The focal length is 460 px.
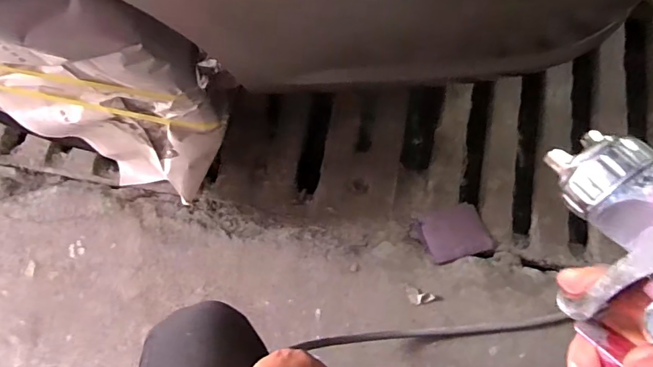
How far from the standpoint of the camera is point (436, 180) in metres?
1.050

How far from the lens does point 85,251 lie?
3.100 ft

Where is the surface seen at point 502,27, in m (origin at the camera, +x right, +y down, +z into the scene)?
(0.330, -0.293, 0.863)

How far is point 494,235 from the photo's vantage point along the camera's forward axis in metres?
1.002

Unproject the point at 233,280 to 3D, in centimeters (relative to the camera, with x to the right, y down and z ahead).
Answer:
(-19.1, 19.8, 93.0)

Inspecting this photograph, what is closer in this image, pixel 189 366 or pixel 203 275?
pixel 189 366

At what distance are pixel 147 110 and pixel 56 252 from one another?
39.8 centimetres

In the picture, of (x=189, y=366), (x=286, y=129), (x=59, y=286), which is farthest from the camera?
(x=286, y=129)

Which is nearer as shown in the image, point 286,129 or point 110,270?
point 110,270

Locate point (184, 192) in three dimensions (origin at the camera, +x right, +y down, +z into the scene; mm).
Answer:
(-280, 17, 896)

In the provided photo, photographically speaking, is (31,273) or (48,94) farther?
(31,273)

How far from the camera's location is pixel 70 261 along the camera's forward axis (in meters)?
0.936

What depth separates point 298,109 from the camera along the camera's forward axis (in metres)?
1.111

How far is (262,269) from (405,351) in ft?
1.072

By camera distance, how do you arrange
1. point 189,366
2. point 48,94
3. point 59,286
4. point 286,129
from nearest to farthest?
1. point 189,366
2. point 48,94
3. point 59,286
4. point 286,129

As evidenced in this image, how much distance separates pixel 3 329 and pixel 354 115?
85.1cm

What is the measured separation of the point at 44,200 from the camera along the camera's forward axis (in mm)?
997

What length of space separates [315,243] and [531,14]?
59.6 centimetres

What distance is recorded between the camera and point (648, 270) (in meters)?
0.188

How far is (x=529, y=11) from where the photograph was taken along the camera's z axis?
0.825 meters

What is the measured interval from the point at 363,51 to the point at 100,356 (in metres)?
0.800

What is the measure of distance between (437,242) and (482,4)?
0.479m

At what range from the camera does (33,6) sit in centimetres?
52.9
